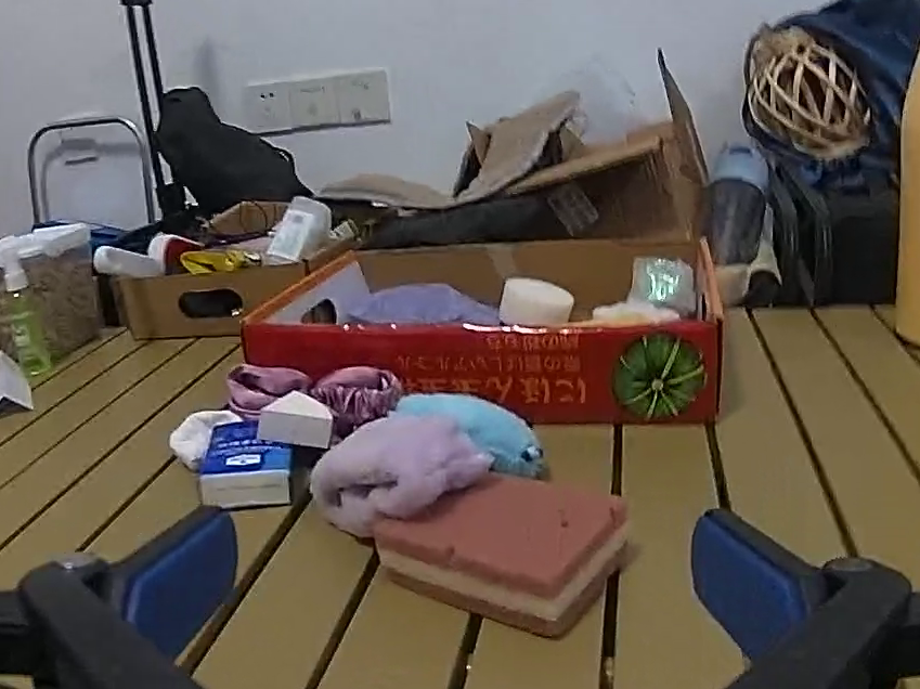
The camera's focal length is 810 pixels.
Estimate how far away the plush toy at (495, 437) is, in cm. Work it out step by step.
True size ≈ 7.9 cm
Edge pixels: (418, 394), (545, 465)
Size in the image = √((545 - 418)² + (465 - 394)²) = 145 px
Depth = focal length × true size / size in the image = 810 × 7.9 / 145 = 44.1 cm
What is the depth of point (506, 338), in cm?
50.0
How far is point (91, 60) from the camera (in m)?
1.332
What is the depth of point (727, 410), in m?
0.510
